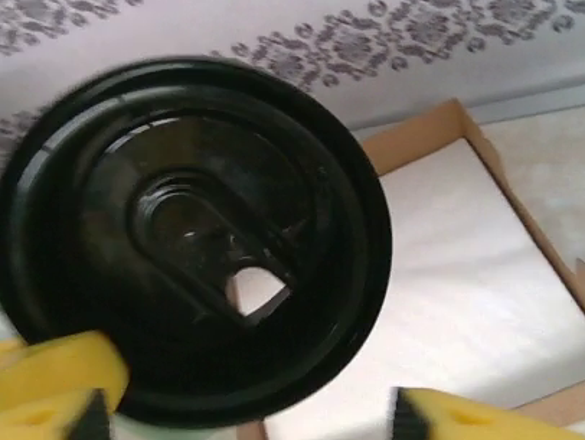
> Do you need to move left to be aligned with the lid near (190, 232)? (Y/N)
Y
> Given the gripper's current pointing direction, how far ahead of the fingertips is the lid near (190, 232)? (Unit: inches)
~2.4 in
